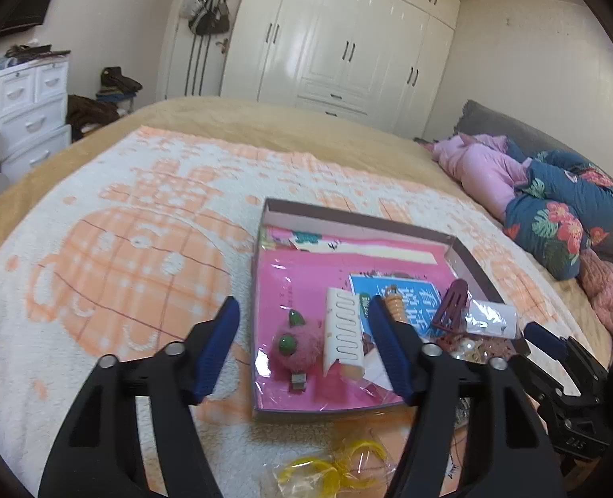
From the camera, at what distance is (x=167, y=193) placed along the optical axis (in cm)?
29.2

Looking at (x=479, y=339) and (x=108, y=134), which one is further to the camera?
(x=108, y=134)

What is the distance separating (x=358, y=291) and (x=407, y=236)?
0.457ft

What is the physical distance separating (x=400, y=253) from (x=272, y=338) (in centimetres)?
22.0

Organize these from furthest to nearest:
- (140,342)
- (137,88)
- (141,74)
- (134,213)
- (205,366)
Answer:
(141,74) → (137,88) → (134,213) → (140,342) → (205,366)

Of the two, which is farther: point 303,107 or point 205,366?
point 303,107

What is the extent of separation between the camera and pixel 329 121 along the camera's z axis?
119.2cm

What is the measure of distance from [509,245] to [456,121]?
221.9 cm

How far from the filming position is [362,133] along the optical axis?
45.99 inches

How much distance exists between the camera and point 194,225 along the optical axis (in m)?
0.26

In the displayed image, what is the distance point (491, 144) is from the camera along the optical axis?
3.906ft

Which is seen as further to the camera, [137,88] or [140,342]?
[137,88]

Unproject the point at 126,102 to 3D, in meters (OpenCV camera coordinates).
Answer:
(-1.501, -1.207, 1.358)

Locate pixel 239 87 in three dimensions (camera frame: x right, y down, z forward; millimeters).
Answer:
(-674, -1628, 2040)

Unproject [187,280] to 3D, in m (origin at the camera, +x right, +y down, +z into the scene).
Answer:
(-0.105, 0.028, 0.199)

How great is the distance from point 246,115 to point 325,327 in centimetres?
94.8

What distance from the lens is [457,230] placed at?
17.56 inches

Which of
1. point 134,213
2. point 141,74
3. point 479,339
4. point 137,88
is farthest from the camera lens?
point 141,74

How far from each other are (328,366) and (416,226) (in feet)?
0.85

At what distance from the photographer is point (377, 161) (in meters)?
0.74

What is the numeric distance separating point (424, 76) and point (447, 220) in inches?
106.35

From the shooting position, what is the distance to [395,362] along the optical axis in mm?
77

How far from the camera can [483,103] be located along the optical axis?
1.57 m
